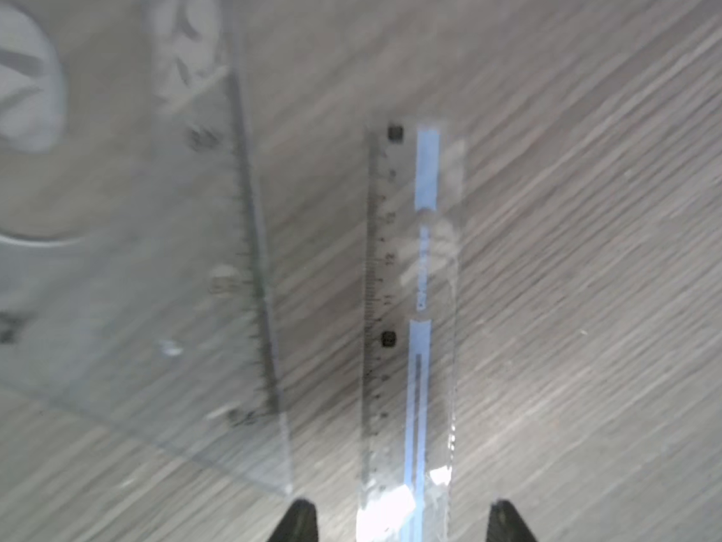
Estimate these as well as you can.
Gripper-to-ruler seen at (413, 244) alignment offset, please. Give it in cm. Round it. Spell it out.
zero centimetres to the left, four centimetres up
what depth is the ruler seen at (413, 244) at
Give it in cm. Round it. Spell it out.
eleven centimetres
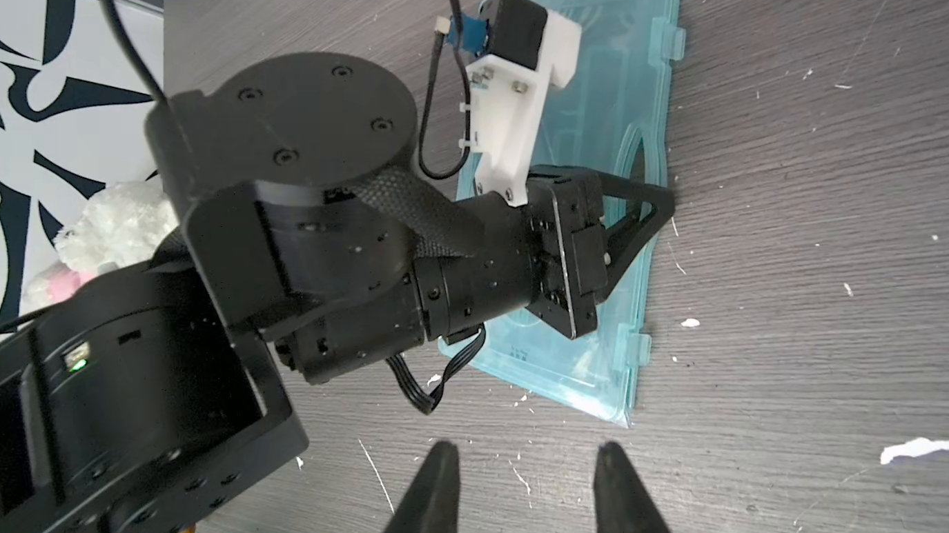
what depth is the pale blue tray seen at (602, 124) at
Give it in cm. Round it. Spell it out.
thirty-two centimetres
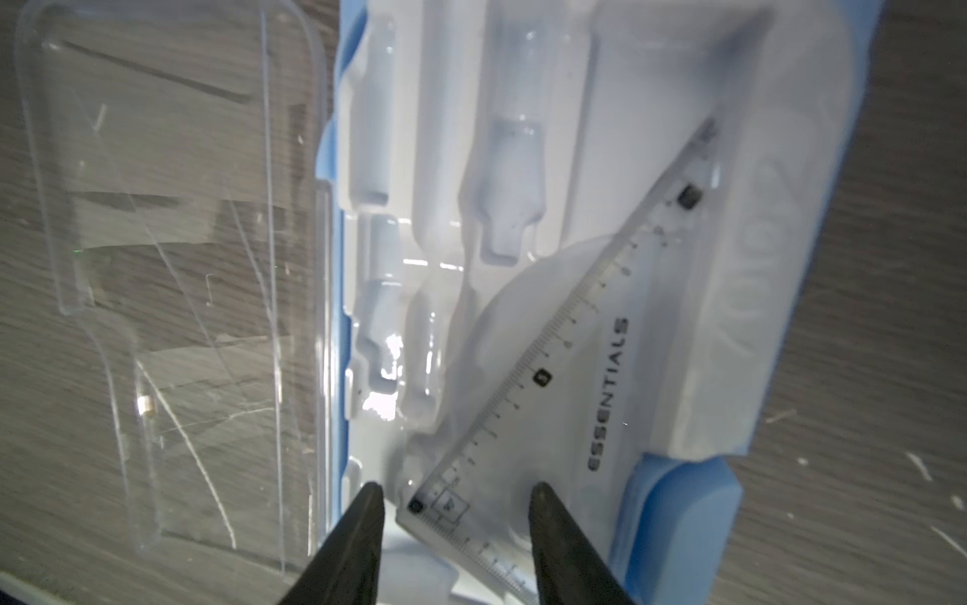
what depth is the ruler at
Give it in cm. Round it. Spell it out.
nine centimetres
